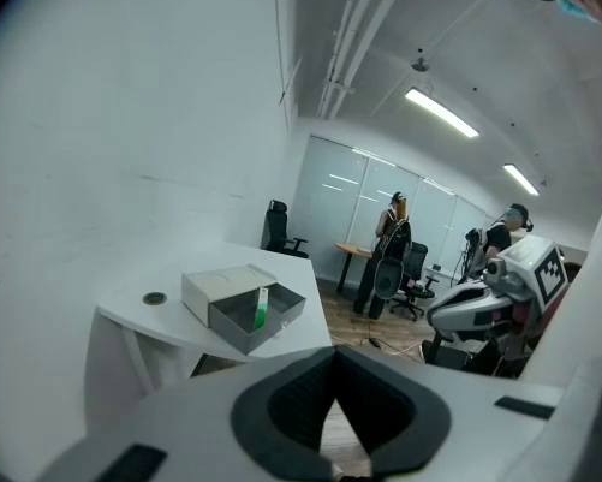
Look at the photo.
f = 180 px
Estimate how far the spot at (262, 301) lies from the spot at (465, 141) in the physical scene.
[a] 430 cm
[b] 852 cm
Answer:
a
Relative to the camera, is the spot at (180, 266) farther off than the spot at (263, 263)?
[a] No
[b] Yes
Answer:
a
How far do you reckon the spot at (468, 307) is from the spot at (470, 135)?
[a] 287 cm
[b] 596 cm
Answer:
a
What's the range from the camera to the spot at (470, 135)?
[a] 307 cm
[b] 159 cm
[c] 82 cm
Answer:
b
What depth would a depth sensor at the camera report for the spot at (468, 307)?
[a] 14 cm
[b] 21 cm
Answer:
a
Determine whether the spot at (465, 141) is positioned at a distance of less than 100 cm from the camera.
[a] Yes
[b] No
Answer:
b
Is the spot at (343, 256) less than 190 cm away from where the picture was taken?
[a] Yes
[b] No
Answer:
b
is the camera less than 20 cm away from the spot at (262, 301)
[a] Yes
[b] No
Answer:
b
